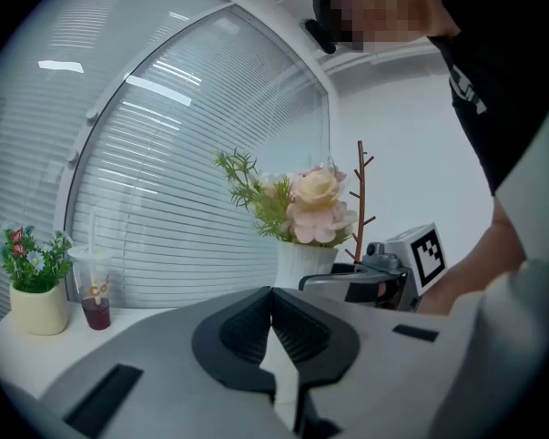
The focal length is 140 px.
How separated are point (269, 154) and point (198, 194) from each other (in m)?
0.36

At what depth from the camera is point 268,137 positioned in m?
0.58

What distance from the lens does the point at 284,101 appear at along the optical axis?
644 millimetres

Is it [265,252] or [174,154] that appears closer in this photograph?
[174,154]

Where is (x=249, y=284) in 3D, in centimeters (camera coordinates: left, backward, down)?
(10.6, -53.8, 27.4)

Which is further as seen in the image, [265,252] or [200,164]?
[265,252]

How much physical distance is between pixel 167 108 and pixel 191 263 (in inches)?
19.37

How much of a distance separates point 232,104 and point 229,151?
213 mm

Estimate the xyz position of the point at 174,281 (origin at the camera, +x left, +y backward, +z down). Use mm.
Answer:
(304, -340, 191)

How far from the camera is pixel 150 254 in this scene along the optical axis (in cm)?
29.5

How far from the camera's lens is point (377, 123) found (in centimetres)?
91.4

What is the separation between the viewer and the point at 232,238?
485mm

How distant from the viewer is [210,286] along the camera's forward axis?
1.402ft

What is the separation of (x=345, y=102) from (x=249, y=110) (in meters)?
1.35

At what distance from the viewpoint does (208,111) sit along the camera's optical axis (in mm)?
380

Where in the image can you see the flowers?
(310, 201)

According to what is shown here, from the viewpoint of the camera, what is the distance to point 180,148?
0.34 m

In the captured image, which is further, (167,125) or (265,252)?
(265,252)
